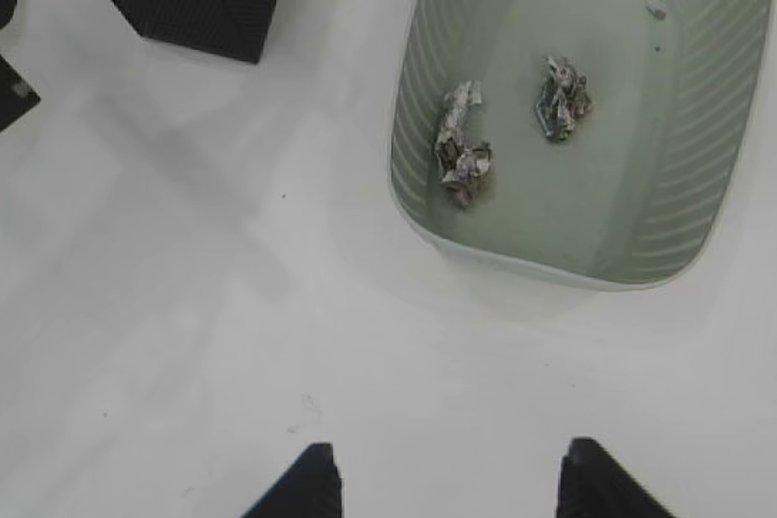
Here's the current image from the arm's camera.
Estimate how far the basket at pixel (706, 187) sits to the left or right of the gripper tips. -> 0.13 m right
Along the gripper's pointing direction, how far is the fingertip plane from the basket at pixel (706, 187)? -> Roughly 0.22 m
